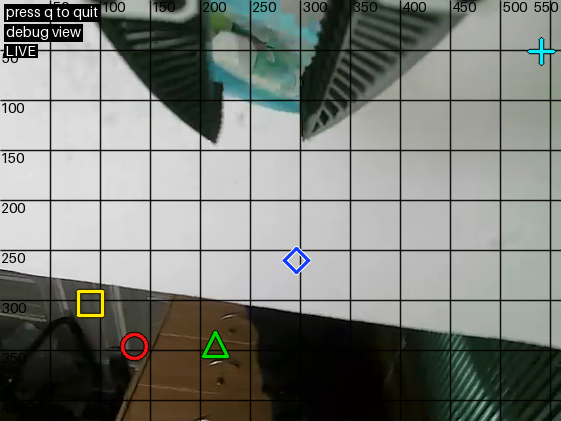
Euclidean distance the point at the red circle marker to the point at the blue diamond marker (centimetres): 143.6
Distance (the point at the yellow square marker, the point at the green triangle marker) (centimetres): 66.4
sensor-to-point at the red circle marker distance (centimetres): 165.3
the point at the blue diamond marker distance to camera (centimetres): 46.6
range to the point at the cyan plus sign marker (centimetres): 32.3
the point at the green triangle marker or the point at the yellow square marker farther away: point at the yellow square marker
